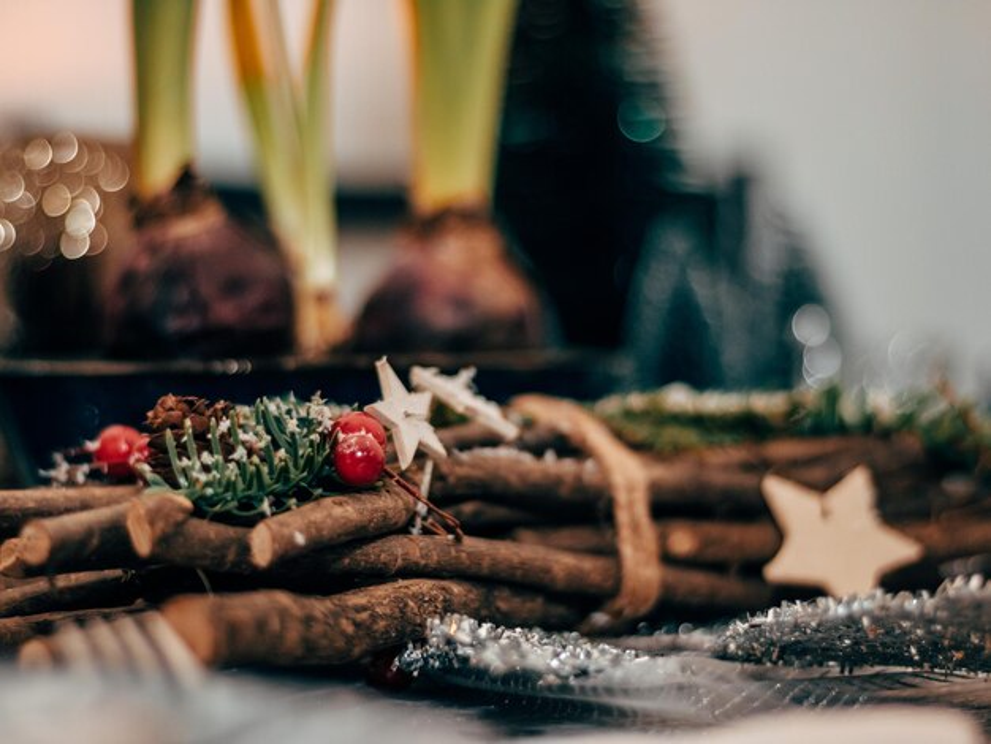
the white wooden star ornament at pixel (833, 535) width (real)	41mm.
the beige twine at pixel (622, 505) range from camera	410mm.
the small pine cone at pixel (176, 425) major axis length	21mm.
